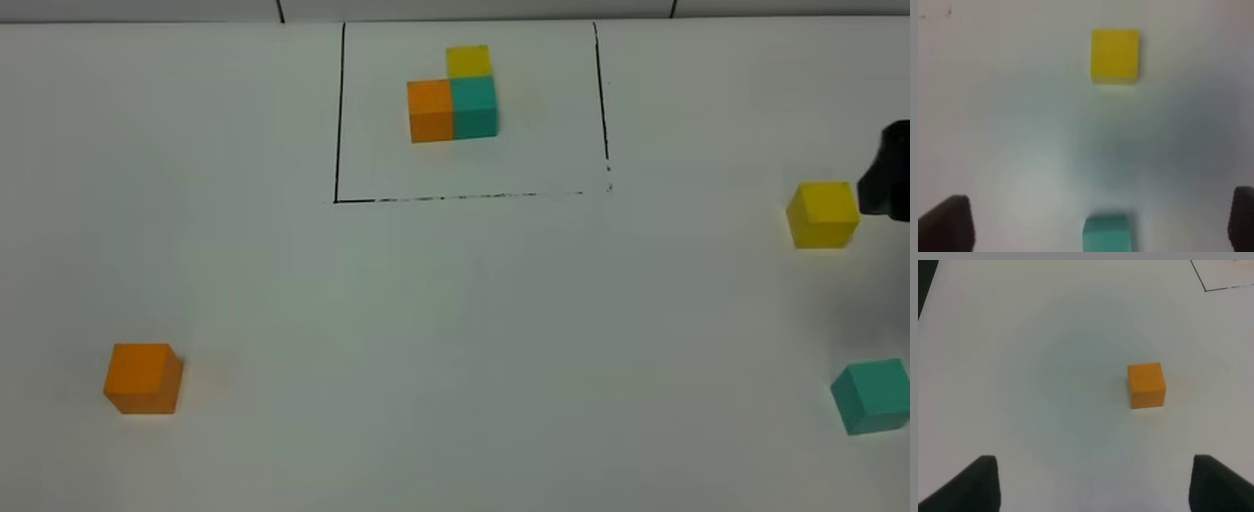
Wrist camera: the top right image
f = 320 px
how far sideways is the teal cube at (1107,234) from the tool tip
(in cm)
right: 1.7 centimeters
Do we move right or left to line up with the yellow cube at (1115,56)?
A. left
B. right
B
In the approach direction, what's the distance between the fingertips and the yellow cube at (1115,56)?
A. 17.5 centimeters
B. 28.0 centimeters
A
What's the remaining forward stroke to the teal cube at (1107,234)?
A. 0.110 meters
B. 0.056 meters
A
